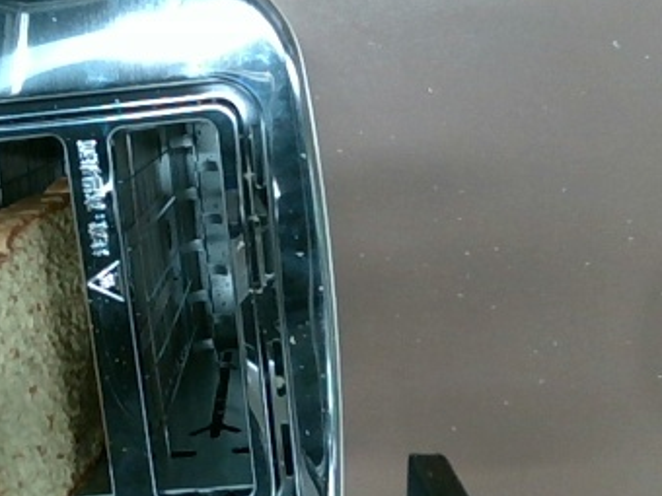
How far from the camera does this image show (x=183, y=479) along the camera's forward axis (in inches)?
11.35

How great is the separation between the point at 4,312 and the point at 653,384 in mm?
391

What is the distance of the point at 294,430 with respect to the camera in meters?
0.27

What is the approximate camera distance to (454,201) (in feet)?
1.47

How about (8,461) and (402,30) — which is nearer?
(8,461)

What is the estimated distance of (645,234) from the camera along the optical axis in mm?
462

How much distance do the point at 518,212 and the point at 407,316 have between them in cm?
8.8

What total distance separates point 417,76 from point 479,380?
18.6cm

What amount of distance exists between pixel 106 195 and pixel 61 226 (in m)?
0.04

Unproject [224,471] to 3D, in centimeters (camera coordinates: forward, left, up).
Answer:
(29.3, 4.1, -8.5)

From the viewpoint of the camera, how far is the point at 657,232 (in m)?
0.46

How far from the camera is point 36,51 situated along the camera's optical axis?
9.22 inches

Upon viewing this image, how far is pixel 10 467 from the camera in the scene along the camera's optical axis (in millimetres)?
235

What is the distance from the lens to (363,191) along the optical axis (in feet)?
1.45

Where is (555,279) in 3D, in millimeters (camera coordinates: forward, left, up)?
(464, -130, -17)

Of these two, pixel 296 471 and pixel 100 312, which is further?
pixel 296 471

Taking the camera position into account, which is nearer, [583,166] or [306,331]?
[306,331]

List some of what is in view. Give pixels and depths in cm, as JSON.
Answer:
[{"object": "slice", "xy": [26, 362], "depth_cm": 24.8}]
